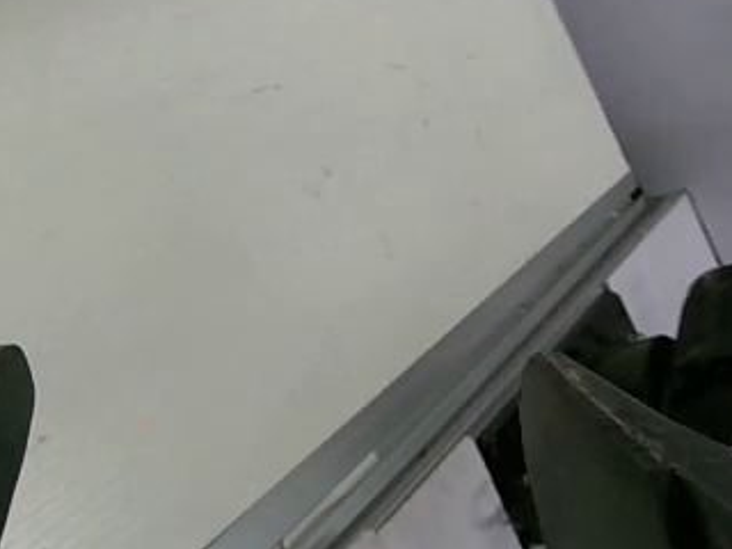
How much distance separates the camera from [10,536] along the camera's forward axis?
287mm

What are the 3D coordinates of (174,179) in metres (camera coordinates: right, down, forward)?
(-0.081, -0.040, 0.377)

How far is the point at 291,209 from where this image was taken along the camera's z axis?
0.42m

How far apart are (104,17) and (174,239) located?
3.90 inches

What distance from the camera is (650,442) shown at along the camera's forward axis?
0.338 feet

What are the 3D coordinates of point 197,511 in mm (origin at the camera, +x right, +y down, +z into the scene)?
(-65, 92, 344)

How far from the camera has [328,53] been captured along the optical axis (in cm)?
47.7

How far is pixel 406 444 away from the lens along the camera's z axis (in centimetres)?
44.8

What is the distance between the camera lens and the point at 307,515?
39.1 centimetres

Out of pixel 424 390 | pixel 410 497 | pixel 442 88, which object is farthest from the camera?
pixel 442 88

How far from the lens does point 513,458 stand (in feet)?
1.64

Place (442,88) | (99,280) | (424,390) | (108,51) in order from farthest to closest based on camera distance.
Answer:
(442,88) → (424,390) → (108,51) → (99,280)

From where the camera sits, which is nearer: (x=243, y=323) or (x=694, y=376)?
(x=243, y=323)

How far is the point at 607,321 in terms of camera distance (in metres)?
0.61

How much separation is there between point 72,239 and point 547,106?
0.41 metres

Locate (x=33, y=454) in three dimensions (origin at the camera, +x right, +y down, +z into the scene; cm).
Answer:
(-11.4, 6.2, 30.1)

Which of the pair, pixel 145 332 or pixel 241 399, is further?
pixel 241 399

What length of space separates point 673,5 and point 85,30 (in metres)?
0.51

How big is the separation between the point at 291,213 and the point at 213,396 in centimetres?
10.2

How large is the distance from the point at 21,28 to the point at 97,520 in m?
0.19

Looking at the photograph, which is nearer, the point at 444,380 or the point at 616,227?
the point at 444,380

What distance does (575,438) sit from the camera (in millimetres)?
123

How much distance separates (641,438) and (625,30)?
2.271 feet
